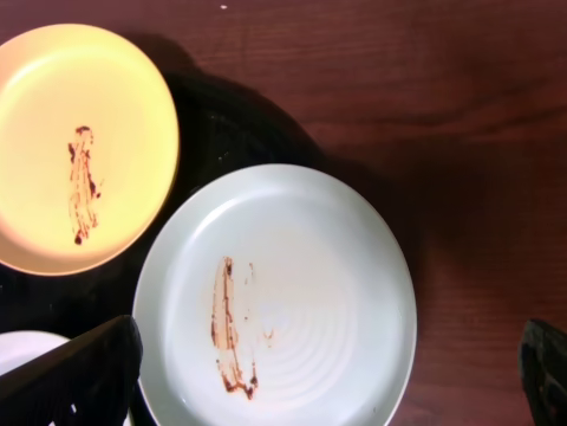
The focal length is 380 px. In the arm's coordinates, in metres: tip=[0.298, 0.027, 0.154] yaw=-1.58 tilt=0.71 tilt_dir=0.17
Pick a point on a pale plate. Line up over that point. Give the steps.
Pale plate: pixel (319, 324)
Spot straight below the gripper: (360, 330)
Gap right in the image ≈ -0.026 m
Gap up in the image ≈ 0.003 m
Image right, in the arm's axes = (cos(yaw), sin(yaw)) = (cos(-1.58), sin(-1.58)) = (-0.009, -1.000)
Image up, in the arm's axes = (-sin(yaw), cos(yaw)) = (1.000, -0.009)
Move = gap right × image right + gap up × image up = -0.026 × (-0.009, -1.000) + 0.003 × (1.000, -0.009) = (0.003, 0.026) m
Goal = tip + move = (0.298, 0.027) + (0.003, 0.026) = (0.301, 0.053) m
Length of the move = √(0.003² + 0.026²) = 0.026 m
Lined up before the move (within 0.02 m)? 0.026 ≥ 0.02, so no
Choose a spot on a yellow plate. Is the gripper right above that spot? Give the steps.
Yellow plate: pixel (64, 128)
Spot straight below the gripper: (360, 330)
Gap right in the image ≈ -0.232 m
Gap up in the image ≈ 0.150 m
Image right, in the arm's axes = (cos(yaw), sin(yaw)) = (cos(-1.58), sin(-1.58)) = (-0.009, -1.000)
Image up, in the arm's axes = (-sin(yaw), cos(yaw)) = (1.000, -0.009)
Move = gap right × image right + gap up × image up = -0.232 × (-0.009, -1.000) + 0.150 × (1.000, -0.009) = (0.152, 0.231) m
Goal = tip + move = (0.298, 0.027) + (0.152, 0.231) = (0.450, 0.258) m
Length of the move = √(0.152² + 0.231²) = 0.277 m
Lined up (within 0.02 m)? 0.277 ≥ 0.02, so no
